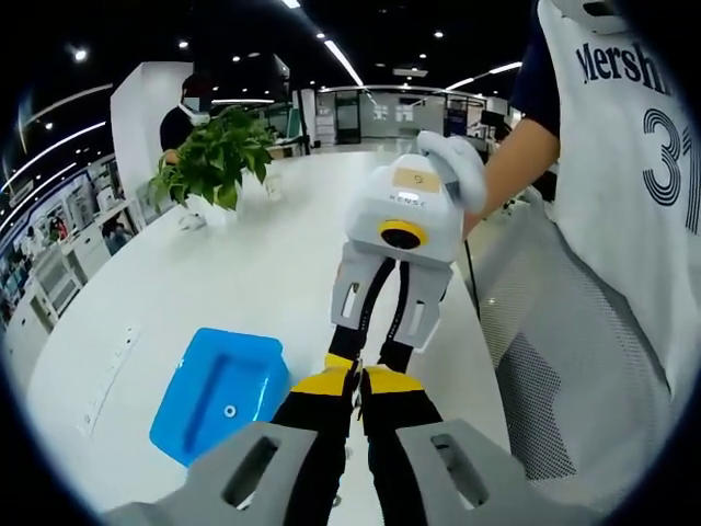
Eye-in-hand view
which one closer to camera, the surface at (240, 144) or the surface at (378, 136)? surface at (240, 144)
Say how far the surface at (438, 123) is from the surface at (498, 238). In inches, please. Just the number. 252.2
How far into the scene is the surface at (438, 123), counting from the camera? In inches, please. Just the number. 200.4
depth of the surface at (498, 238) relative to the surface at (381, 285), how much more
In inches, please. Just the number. 5.1
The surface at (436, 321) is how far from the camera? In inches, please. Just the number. 6.2
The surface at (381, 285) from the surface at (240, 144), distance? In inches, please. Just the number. 21.7
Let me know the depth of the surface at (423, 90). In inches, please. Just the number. 184.2
